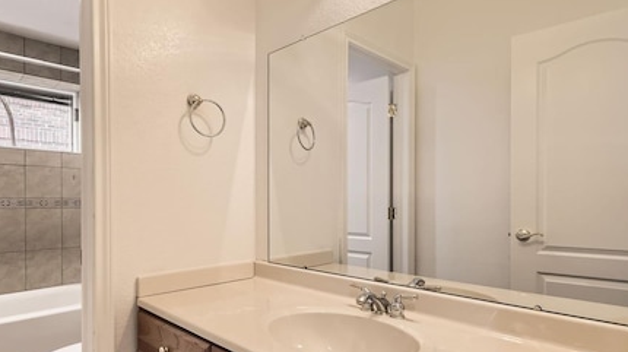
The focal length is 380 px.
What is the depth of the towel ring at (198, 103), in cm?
142.9
